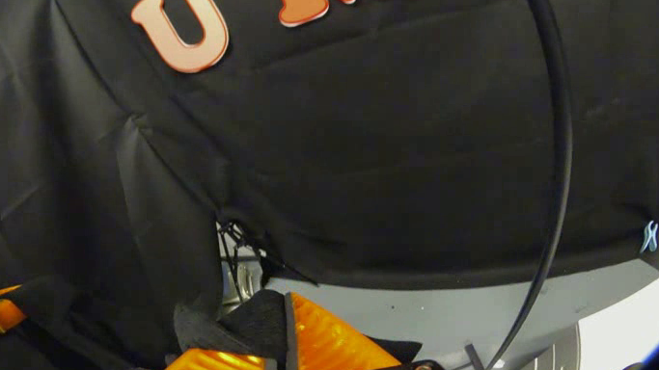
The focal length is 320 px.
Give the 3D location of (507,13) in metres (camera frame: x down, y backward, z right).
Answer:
(-0.383, -0.476, 0.407)

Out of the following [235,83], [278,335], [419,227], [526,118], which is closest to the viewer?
[278,335]

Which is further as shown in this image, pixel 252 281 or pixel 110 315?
pixel 252 281

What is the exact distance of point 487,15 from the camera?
1.618 feet

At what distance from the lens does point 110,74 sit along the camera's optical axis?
84.1cm

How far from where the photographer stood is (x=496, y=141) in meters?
0.682

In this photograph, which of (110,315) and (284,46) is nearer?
(284,46)

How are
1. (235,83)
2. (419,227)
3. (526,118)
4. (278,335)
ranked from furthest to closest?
(419,227) > (235,83) > (526,118) > (278,335)

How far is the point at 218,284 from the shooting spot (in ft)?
4.016

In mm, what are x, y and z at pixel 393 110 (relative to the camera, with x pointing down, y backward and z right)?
(-195, -700, 156)

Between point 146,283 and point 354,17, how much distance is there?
1.274m

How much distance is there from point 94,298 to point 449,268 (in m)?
1.310

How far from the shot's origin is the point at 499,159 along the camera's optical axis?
0.713m

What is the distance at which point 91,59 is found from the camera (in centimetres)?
80.8

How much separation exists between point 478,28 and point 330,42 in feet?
1.106

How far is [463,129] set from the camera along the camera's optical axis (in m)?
0.686

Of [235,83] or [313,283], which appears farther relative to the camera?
[313,283]

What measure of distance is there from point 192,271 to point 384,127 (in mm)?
1000

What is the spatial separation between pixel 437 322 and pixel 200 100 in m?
1.258

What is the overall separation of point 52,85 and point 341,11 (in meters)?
1.034

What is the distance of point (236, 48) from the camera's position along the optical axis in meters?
0.677

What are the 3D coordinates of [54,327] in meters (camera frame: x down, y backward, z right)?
(0.601, -0.606, -0.863)

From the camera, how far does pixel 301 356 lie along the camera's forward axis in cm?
9.9
